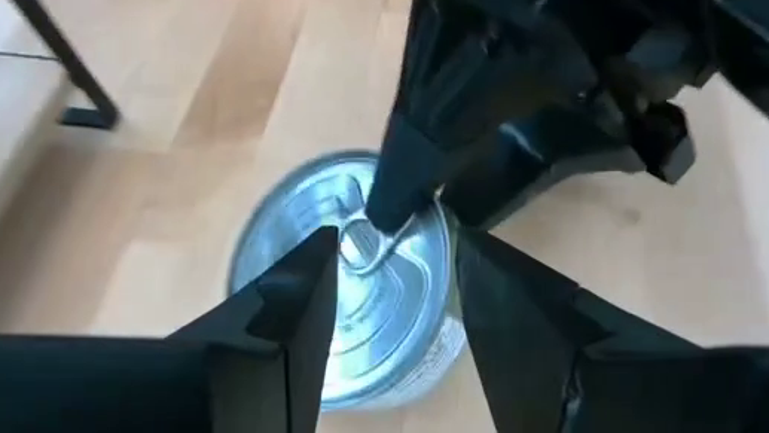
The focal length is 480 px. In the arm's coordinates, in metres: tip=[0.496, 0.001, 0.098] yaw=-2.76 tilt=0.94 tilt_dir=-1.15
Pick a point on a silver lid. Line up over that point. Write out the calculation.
Silver lid: at (393, 299)
Spot straight below the gripper: (391, 317)
Error right in the picture ~ 0.000 m
Error up in the picture ~ 0.005 m
Picture right, in the arm's axes = (cos(yaw), sin(yaw)) = (cos(-2.76), sin(-2.76)) = (-0.928, -0.372)
Picture up, in the arm's axes = (-sin(yaw), cos(yaw)) = (0.372, -0.928)
Move = error right * picture right + error up * picture up = 0.000 * (-0.928, -0.372) + 0.005 * (0.372, -0.928) = (0.002, -0.005) m
Target = tip + move = (0.496, 0.001) + (0.002, -0.005) = (0.498, -0.004) m
Distance to move = sqrt(0.002**2 + (-0.005)**2) = 0.005 m
Lined up before the move (within 0.02 m)? 0.005 < 0.02, so yes
